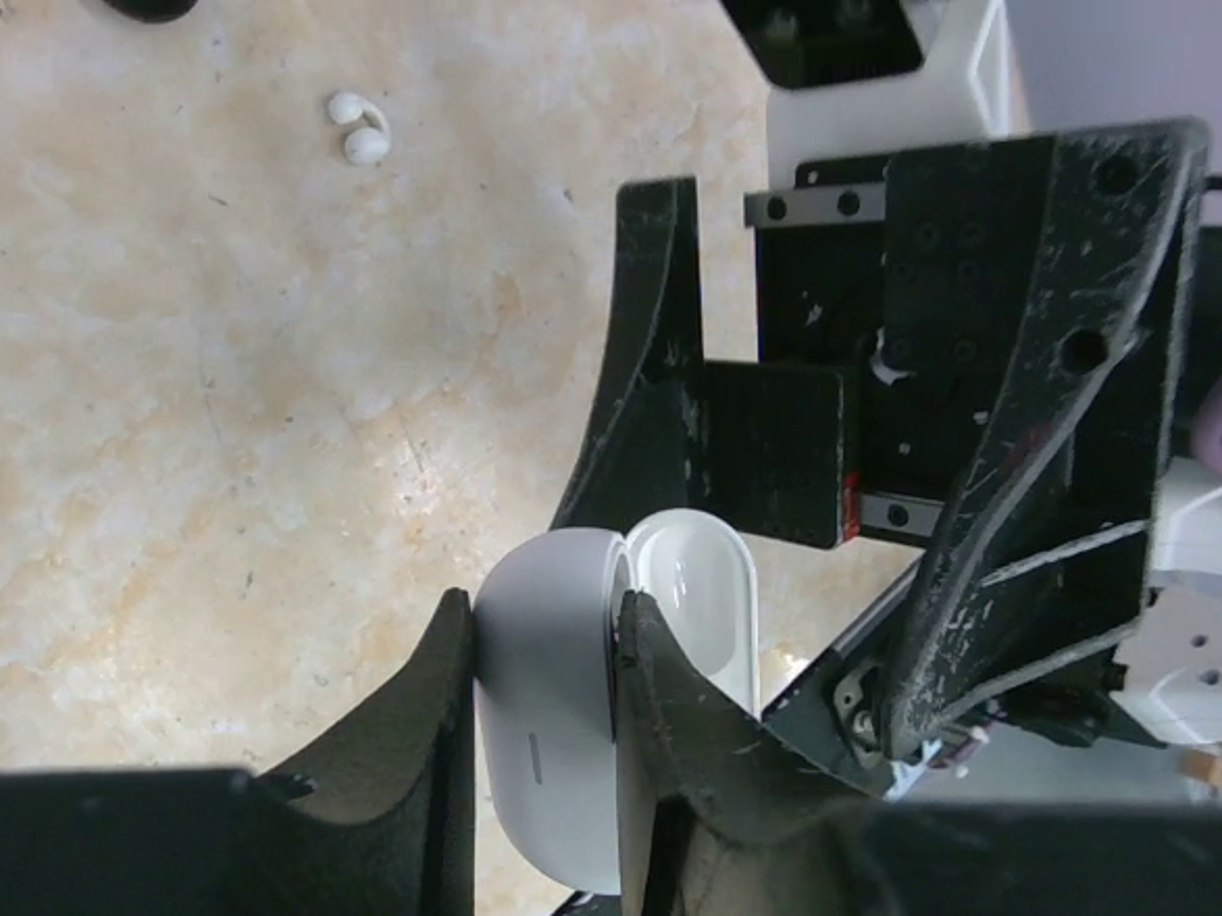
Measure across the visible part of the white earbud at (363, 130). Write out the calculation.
Real size: about 2.7 cm
Edge pixels: (347, 93), (376, 160)
Apparent size = sqrt((376 - 347)^2 + (160 - 93)^2) = 73 px
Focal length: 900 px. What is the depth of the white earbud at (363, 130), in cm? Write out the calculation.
Depth = focal length * real size / apparent size = 900 * 2.7 / 73 = 33.3 cm
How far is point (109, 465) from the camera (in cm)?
32.1
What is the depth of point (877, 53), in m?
0.205
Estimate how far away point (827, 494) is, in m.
0.238
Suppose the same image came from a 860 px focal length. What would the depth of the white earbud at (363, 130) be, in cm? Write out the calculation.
Depth = focal length * real size / apparent size = 860 * 2.7 / 73 = 31.8 cm
